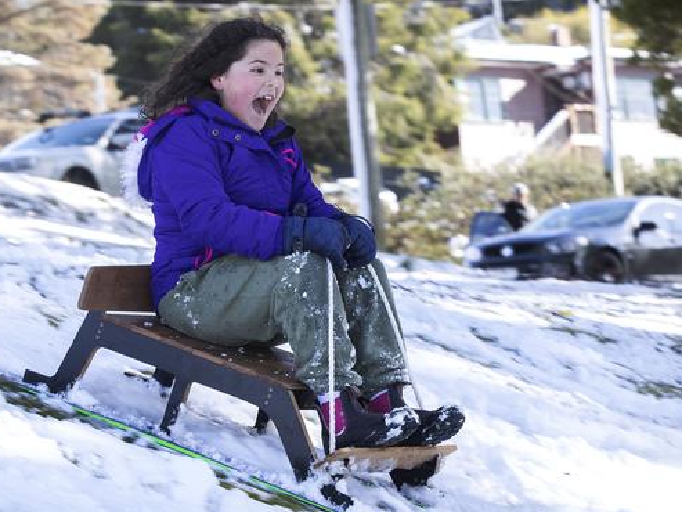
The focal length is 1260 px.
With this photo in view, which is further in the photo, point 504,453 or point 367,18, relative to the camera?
point 367,18

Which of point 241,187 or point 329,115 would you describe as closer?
point 241,187

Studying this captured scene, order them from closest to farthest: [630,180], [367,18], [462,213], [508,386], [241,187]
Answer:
[241,187]
[508,386]
[367,18]
[462,213]
[630,180]

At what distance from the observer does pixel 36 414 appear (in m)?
4.02

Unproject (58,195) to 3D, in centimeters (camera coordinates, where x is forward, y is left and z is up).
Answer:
(1121, 250, 53)

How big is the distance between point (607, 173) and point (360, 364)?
78.5 feet

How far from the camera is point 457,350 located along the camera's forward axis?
7.11 meters

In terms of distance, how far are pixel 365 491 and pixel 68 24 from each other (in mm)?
38016

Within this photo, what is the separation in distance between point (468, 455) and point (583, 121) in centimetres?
3866

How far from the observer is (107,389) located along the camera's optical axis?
15.8 ft

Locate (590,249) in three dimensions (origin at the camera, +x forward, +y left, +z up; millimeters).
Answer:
(14627, -2902, 72)

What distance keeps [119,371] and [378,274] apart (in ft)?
4.16

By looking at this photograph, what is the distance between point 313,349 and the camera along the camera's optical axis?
4096 millimetres

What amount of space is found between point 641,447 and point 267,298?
2.28 m

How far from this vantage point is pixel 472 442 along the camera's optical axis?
5.26 meters

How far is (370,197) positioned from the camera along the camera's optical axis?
15896mm

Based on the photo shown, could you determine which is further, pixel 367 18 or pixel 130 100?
pixel 130 100

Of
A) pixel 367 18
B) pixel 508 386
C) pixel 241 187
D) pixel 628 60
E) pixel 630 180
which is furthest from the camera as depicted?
pixel 630 180

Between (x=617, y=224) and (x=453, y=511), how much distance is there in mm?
11130

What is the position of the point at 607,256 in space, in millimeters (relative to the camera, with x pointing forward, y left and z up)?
(14810, -3151, -8)

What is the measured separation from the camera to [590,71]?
43872 millimetres

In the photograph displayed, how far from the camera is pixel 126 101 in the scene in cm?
3640

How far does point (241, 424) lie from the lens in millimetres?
4839
